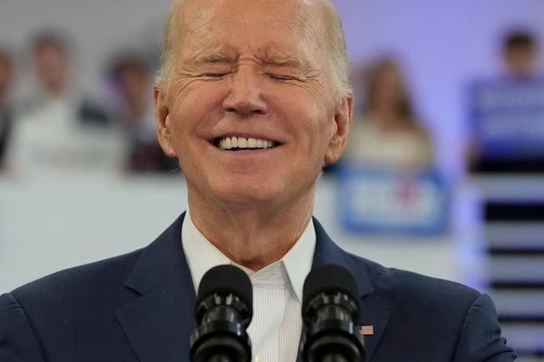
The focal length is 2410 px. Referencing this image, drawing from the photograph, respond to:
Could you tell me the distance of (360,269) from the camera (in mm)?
4354

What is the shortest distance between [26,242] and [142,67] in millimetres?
4062

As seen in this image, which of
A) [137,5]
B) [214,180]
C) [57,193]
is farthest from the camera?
[137,5]

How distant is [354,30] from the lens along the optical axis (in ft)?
67.7

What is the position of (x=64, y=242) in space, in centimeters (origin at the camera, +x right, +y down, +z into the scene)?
(-93, 27, 1076)

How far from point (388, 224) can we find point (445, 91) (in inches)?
374

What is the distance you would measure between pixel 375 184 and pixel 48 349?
7.32 m

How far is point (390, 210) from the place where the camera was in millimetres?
11123

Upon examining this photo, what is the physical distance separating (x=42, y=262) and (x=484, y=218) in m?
2.86

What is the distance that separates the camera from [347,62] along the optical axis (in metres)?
4.50

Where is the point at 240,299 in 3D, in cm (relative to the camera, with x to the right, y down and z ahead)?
(-4, 15, 304)

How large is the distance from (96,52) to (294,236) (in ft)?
51.8

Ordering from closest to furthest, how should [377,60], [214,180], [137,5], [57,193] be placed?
1. [214,180]
2. [57,193]
3. [377,60]
4. [137,5]

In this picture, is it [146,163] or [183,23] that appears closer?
[183,23]

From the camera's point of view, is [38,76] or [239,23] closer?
[239,23]

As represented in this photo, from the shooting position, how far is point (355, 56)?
18.5 m

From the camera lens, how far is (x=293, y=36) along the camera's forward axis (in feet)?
13.5

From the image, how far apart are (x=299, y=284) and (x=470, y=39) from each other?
16441mm

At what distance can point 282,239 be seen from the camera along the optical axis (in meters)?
4.32

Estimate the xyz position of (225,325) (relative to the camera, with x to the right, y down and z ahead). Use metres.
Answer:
(-0.06, 0.18, 2.93)

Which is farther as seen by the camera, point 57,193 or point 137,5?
point 137,5

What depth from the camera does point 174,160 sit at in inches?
464

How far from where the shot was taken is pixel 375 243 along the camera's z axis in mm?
11060
